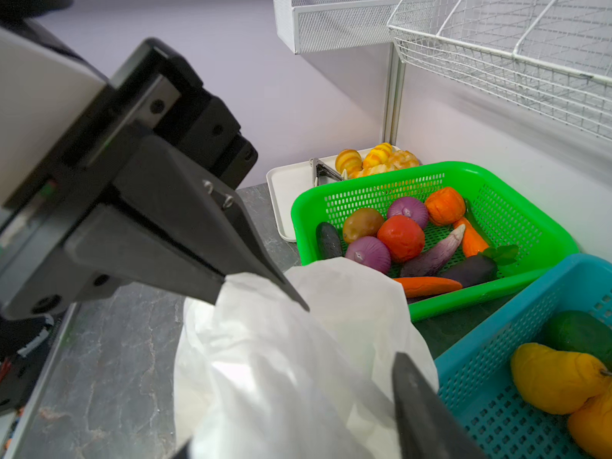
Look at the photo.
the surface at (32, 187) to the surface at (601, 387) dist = 42.9 cm
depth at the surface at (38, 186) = 9.4 cm
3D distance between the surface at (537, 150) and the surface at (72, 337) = 76.0 cm
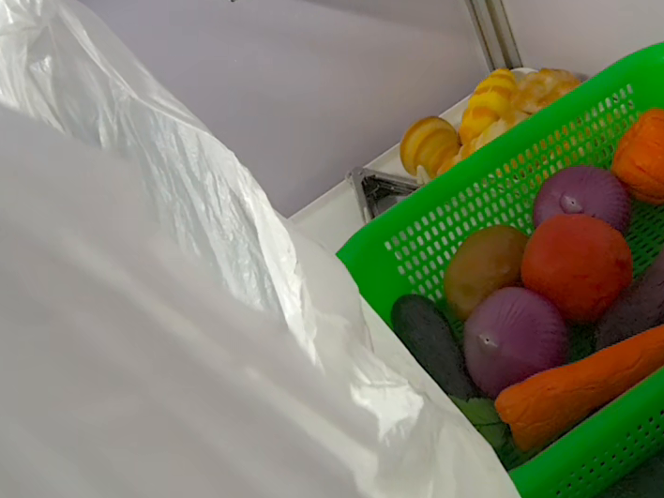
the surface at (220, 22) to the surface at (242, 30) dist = 2.4 cm
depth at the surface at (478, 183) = 52.2 cm
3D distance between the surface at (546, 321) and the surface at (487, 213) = 13.6 cm
